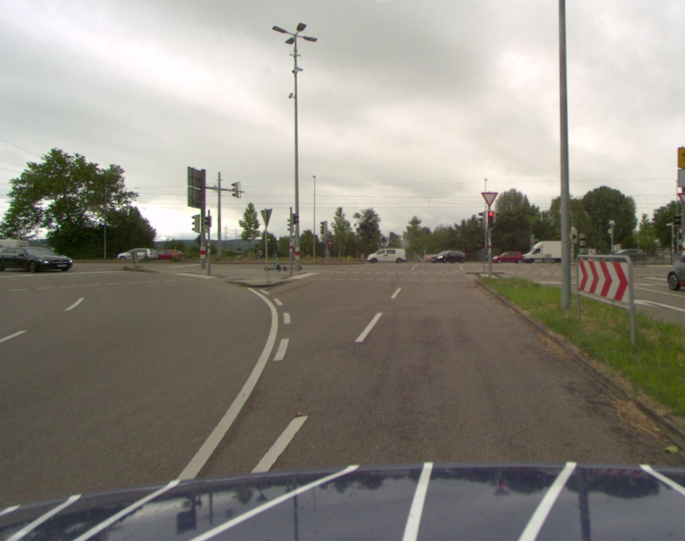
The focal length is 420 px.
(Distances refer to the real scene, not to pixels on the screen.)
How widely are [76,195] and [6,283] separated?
52906 millimetres

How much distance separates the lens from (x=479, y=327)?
8.09 meters

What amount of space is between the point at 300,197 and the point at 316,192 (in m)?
37.1

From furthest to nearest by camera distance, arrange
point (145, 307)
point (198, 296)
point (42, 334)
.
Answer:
point (198, 296) > point (145, 307) > point (42, 334)

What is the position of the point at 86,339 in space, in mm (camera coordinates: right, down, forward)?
(-4732, 1308, 9458)

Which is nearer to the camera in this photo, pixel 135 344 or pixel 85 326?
pixel 135 344

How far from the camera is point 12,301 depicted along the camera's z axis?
16.3 meters

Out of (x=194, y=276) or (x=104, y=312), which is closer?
(x=104, y=312)

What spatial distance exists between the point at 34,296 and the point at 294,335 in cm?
1325

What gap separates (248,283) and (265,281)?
1453 mm

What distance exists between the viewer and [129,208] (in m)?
63.7

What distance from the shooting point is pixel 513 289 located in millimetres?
13150

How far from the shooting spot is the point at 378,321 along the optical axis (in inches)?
374

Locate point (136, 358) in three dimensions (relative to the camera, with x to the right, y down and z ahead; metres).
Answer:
(-3.14, 1.39, 7.69)

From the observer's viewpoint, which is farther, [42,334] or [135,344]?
[42,334]

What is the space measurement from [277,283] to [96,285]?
317 inches

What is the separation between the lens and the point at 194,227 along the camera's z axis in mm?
28388

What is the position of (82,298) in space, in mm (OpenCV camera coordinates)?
(-8466, 892, 16605)

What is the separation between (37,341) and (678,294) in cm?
1645

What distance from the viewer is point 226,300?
14.6 meters

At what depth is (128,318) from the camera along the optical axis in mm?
11824

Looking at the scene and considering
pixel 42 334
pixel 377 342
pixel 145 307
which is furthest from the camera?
pixel 145 307

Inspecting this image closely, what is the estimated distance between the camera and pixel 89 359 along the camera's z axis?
25.7 ft
